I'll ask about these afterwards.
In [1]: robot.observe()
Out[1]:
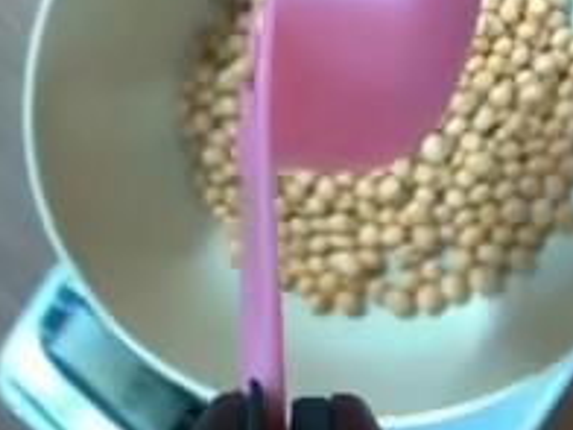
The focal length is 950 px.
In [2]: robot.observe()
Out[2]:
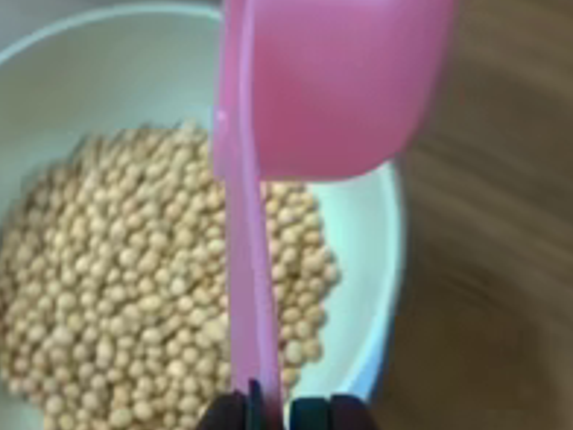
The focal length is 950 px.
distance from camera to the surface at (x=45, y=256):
13.8 in
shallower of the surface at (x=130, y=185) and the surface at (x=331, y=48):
the surface at (x=331, y=48)
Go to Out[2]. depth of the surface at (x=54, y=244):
13.7 in
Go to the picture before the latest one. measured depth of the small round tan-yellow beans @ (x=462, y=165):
10.2 in
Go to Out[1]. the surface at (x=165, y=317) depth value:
9.4 in
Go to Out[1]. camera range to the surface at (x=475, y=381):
8.3 in
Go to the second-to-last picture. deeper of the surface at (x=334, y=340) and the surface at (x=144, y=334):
the surface at (x=334, y=340)
